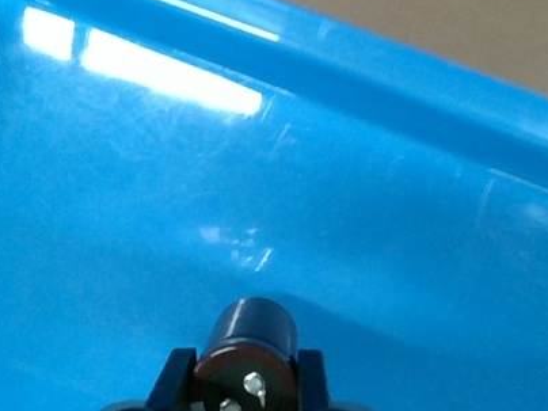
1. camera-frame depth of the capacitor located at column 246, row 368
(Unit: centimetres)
The depth is 15.4 cm.
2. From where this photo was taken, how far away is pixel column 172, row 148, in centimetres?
Roughly 19.8 cm from the viewpoint.
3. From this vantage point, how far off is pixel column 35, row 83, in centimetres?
19.9 cm.
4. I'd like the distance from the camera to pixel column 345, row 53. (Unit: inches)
Maybe 6.4 in.
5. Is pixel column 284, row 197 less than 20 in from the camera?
yes
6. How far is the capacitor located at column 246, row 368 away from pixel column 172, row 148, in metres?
Estimated: 0.087 m.
